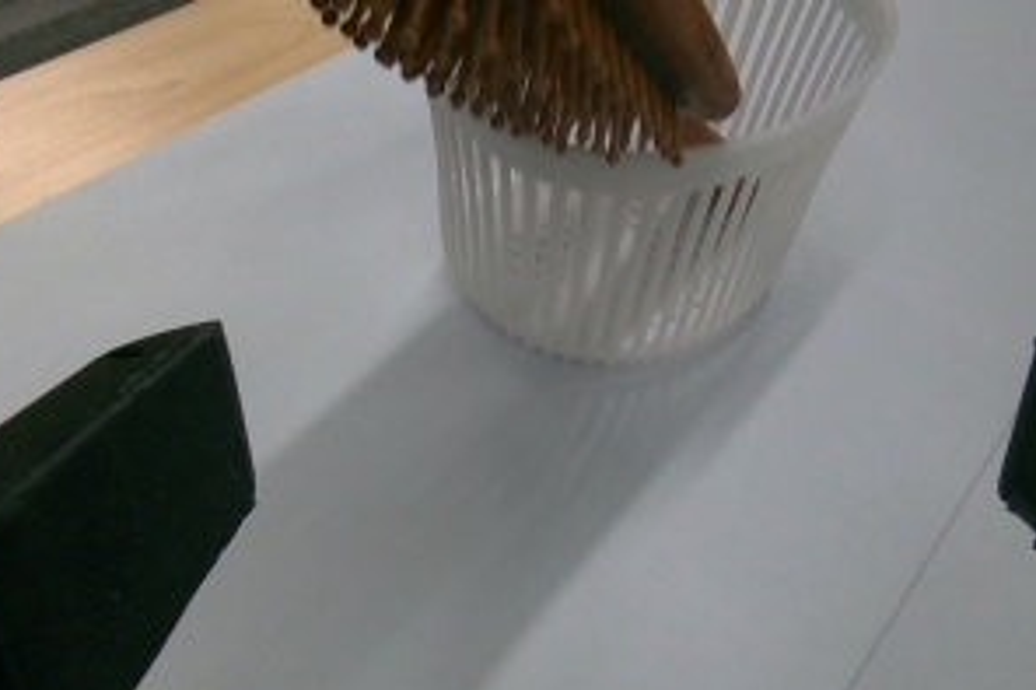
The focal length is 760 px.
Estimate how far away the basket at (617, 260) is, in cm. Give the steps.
Actual size ~ 12.4 cm
Edges: (448, 265), (847, 122)
Size in the image = sqrt((847 - 448)**2 + (265 - 122)**2) = 424 px
Depth = focal length * actual size / size in the image = 760 * 12.4 / 424 = 22.2 cm
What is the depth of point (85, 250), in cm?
25.3
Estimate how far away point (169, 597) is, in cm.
7.3
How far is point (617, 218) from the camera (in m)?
0.191
